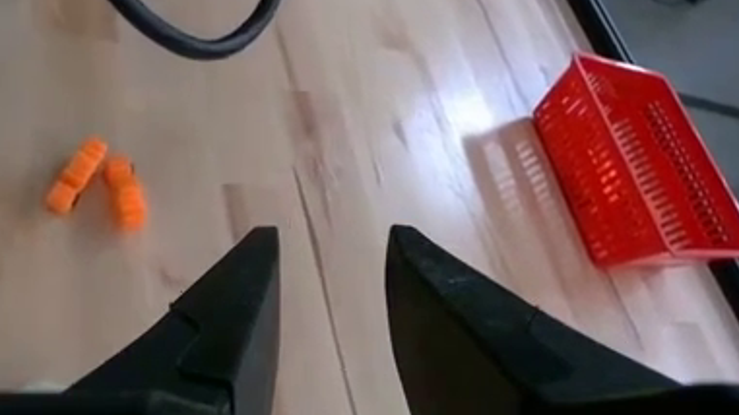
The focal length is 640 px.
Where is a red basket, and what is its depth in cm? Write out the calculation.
Location: (646, 220)
Edge pixels: (572, 64), (681, 261)
Size in the image = sqrt((681 - 572)^2 + (261 - 64)^2) = 225 px
Physical size: about 14.3 cm
Depth = focal length * physical size / size in the image = 640 * 14.3 / 225 = 40.7 cm
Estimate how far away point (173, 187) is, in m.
0.30
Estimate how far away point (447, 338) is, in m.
0.08
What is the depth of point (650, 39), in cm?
277.9
